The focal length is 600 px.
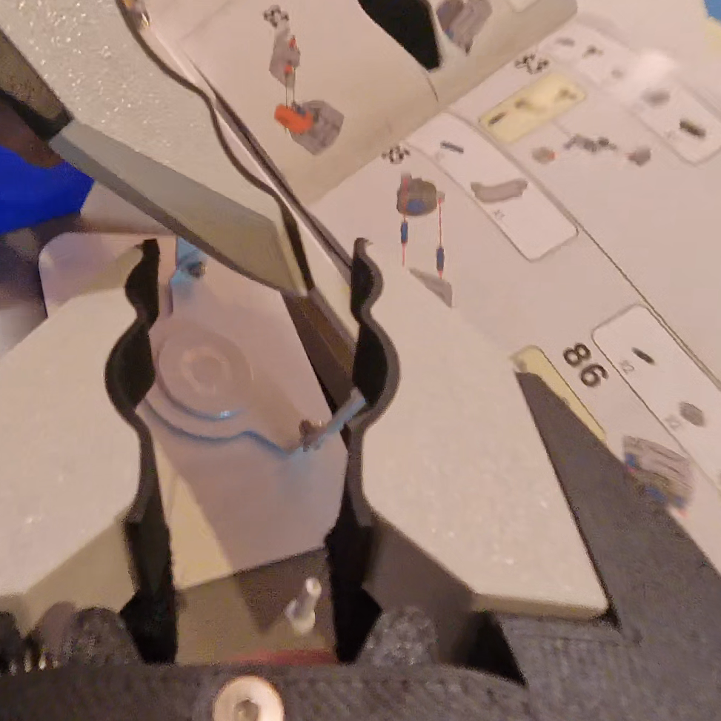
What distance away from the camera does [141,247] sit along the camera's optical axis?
0.389 ft

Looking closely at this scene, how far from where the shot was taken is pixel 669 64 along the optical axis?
8.63 inches

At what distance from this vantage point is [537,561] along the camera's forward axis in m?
0.073

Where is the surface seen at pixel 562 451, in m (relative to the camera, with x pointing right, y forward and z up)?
(0.025, 0.087, -0.011)

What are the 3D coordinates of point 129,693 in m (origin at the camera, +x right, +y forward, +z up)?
(-0.020, 0.051, -0.028)

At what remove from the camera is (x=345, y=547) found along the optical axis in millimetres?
350

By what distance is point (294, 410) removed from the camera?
0.383 m

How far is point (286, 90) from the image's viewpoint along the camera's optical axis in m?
0.214

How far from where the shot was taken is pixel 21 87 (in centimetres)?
8.3

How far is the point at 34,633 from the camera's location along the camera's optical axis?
0.201 ft

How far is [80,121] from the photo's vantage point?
0.294 feet
